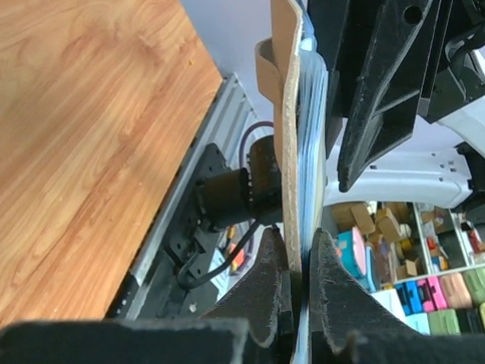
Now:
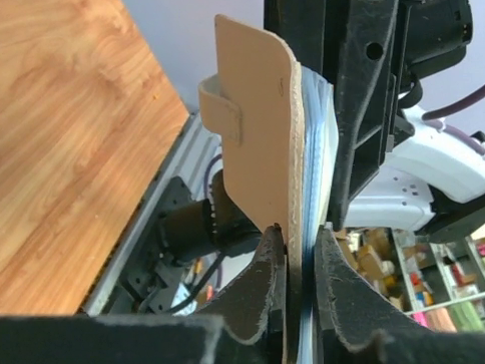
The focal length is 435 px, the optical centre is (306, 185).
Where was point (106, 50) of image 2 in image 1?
[145, 15]
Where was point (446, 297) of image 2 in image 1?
[462, 262]
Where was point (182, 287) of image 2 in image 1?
[218, 252]
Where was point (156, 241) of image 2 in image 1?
[194, 207]
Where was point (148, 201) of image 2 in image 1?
[186, 168]
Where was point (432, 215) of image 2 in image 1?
[469, 192]
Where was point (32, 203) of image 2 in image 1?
[84, 171]
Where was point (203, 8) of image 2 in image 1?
out of view
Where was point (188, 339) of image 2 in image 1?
on the gripper
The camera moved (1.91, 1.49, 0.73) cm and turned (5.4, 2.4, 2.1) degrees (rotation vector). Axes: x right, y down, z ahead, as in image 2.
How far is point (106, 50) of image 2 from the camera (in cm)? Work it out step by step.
In image 1: (145, 15)
Lens distortion: small
With the camera's turn undone = (145, 15) rotated by (-5.4, -2.4, -2.1) degrees = (124, 65)
Disparity in x = 124 - 106 = 18 px
Pixels from centre = 124 - 306 = -182 px
Depth = (focal length * move right - pixels from centre * move ahead) / disparity = (435 * 1.91 - (-182) * 0.73) / 18 = (830.85 - (-132.86)) / 18 = 963.71 / 18 = 53.5 cm
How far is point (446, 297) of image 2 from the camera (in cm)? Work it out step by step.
In image 1: (462, 262)
Lens distortion: small
With the camera's turn undone = (462, 262) rotated by (-5.4, -2.4, -2.1) degrees = (448, 298)
Disparity in x = 448 - 446 = 2 px, too small to triangulate
Depth by eye ~ 424.6 cm
